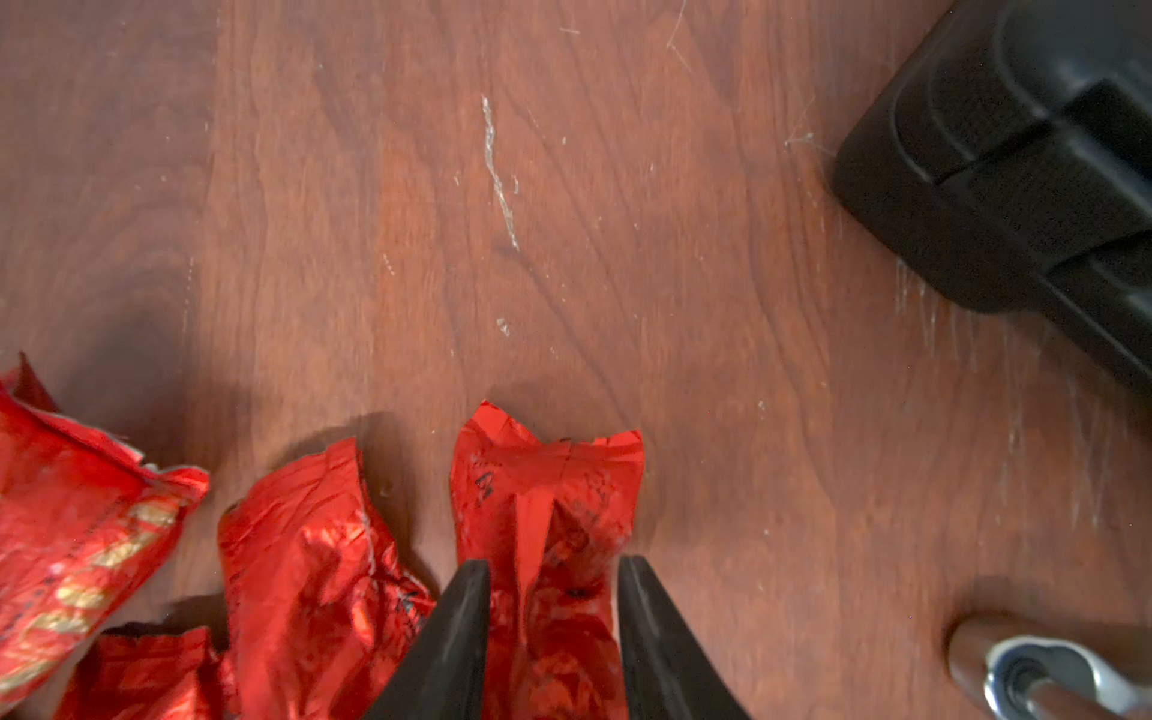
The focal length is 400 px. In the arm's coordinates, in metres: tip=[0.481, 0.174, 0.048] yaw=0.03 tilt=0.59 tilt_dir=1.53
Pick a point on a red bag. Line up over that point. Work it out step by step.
Red bag: at (542, 501)
Spot straight below the gripper: (562, 582)
Error right in the picture ~ -0.004 m
Error up in the picture ~ 0.019 m
Picture right, in the arm's axes = (cos(yaw), sin(yaw)) = (cos(0.03), sin(0.03)) = (1.000, 0.030)
Picture up, in the arm's axes = (-sin(yaw), cos(yaw)) = (-0.030, 1.000)
Move = error right * picture right + error up * picture up = -0.004 * (1.000, 0.030) + 0.019 * (-0.030, 1.000) = (-0.005, 0.019) m
Goal = tip + move = (0.481, 0.174) + (-0.005, 0.019) = (0.476, 0.193) m
Length of the move = sqrt((-0.005)**2 + 0.019**2) = 0.01965 m
Lined up before moving (within 0.02 m)? 0.01965 < 0.02, so yes
